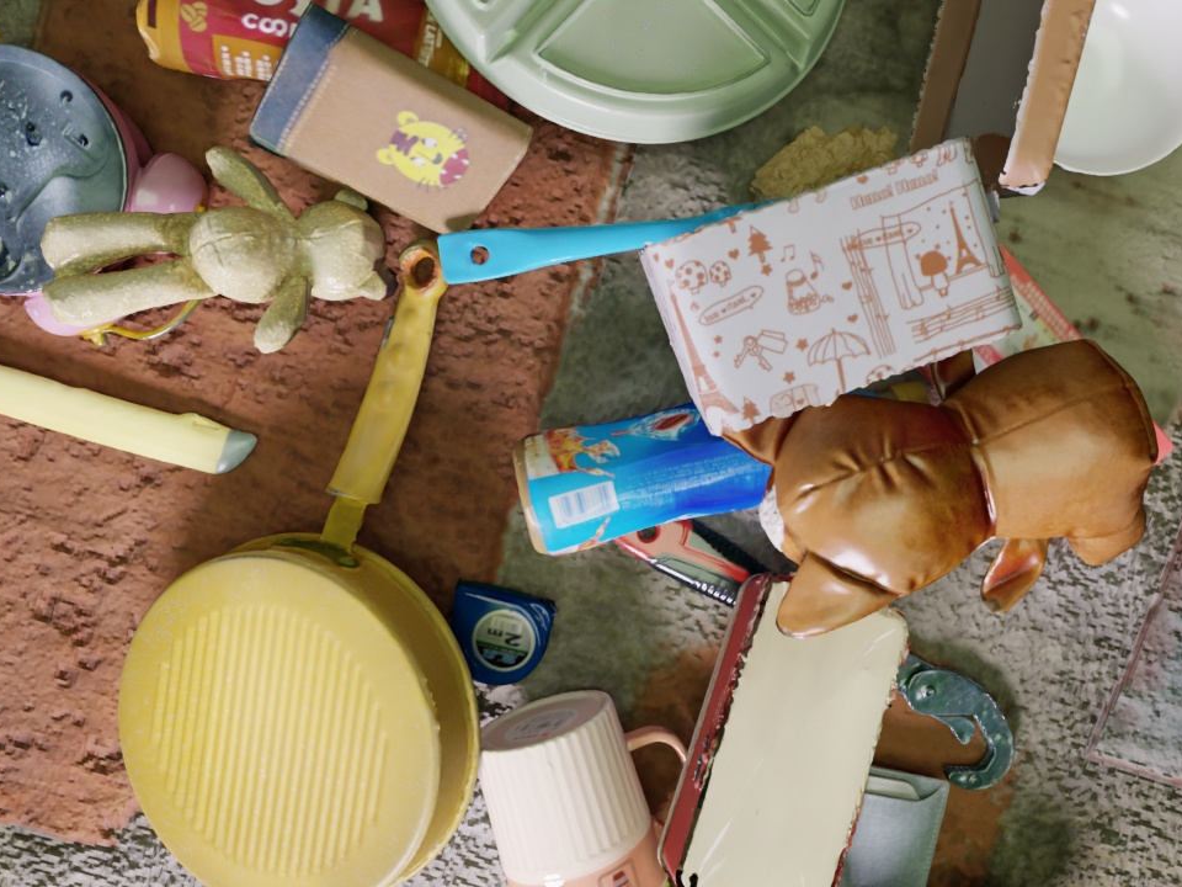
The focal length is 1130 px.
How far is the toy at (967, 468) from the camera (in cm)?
54.5
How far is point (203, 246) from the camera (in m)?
0.515
